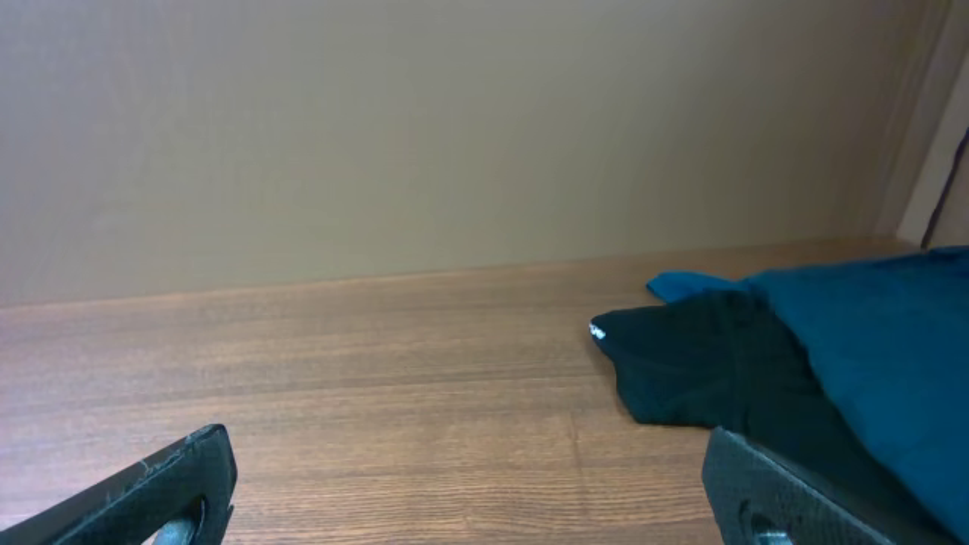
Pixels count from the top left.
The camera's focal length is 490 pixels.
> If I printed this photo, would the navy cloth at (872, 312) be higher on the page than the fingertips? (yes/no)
Yes.
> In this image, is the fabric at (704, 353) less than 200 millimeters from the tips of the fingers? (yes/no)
No.
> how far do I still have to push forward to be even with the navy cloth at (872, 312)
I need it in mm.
The navy cloth at (872, 312): 277 millimeters.
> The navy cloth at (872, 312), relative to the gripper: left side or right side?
From what I can see, right.
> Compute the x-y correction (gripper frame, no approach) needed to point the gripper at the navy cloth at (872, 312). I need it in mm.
Move the gripper 318 millimeters to the right and 124 millimeters down.
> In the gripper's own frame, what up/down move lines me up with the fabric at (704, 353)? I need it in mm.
In the end effector's frame, the vertical correction needed to align with the fabric at (704, 353) is 155 millimeters down.
